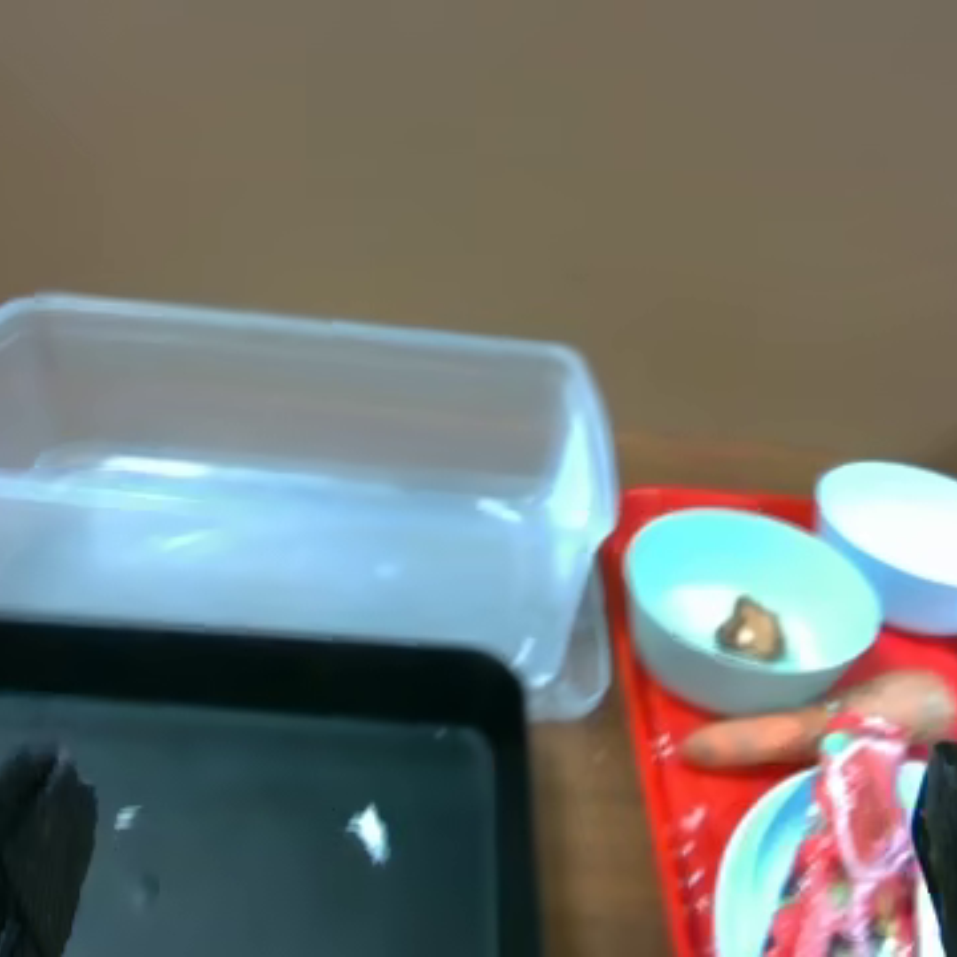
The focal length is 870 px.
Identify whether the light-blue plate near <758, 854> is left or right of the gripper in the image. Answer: Right
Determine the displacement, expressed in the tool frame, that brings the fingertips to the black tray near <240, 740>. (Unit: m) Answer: Left by 0.109 m, down by 0.181 m and forward by 0.203 m
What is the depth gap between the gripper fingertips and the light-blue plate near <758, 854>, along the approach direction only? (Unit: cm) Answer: Around 15.6 cm
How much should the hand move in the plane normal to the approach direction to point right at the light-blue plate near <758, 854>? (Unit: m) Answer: Right by 0.095 m and down by 0.193 m
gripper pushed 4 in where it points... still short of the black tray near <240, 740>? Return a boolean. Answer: True
